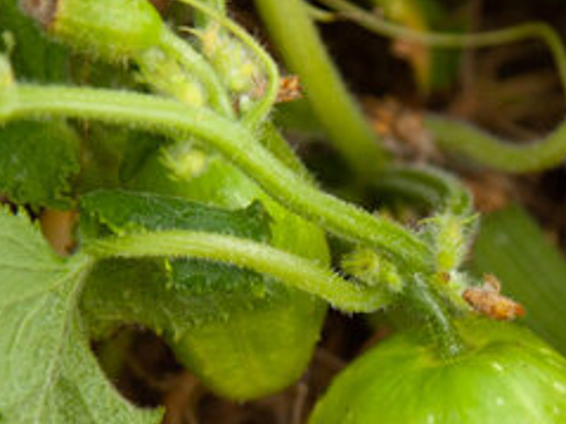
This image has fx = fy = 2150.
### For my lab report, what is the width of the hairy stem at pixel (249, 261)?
6 mm

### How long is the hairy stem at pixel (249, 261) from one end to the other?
64 mm

